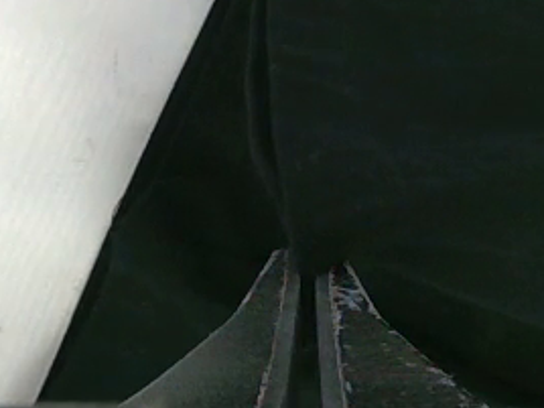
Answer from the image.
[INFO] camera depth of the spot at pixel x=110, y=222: 25.6 centimetres
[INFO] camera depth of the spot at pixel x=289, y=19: 23.3 centimetres
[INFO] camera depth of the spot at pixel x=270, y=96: 23.5 centimetres
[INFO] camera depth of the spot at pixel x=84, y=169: 25.3 centimetres
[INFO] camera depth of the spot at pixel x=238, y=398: 8.2 centimetres
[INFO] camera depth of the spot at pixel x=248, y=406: 7.9 centimetres
